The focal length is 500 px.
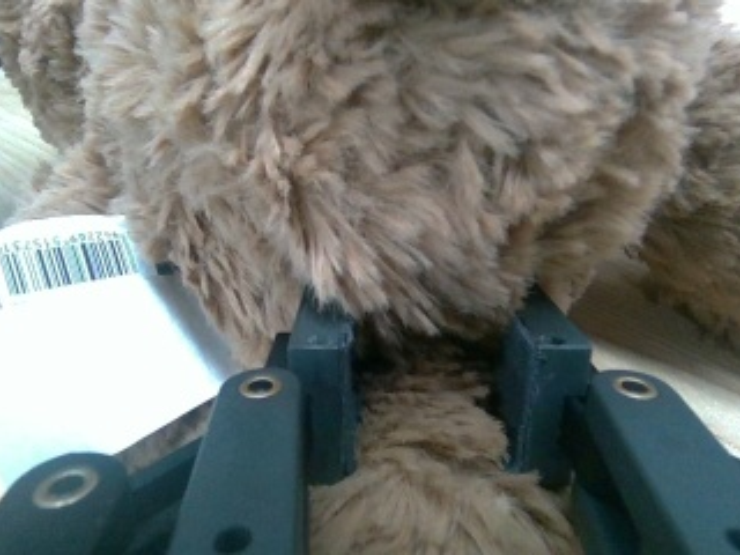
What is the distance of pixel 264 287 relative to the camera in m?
0.09

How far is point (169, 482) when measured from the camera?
6.4cm

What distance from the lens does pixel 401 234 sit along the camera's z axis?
7.6 cm

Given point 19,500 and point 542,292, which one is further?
point 542,292

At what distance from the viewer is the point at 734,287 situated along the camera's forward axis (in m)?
0.10

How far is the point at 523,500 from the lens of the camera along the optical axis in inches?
2.90

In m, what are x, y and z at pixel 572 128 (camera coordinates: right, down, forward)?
(0.029, -0.021, 0.071)

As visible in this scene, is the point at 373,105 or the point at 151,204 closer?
the point at 373,105

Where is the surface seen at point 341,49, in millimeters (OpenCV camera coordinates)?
(-4, -32, 71)

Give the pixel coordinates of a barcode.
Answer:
(63, 264)

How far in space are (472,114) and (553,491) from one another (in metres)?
0.06

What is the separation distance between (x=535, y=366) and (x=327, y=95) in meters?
0.05

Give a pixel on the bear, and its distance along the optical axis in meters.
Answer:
(428,463), 0.075 meters

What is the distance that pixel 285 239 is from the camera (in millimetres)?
78

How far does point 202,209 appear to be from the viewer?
8.8 cm

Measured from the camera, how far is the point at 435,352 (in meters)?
0.09

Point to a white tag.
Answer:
[70, 336]

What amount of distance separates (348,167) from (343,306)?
21mm

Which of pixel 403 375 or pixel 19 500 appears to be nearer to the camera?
pixel 19 500

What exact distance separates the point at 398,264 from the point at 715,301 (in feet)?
0.31
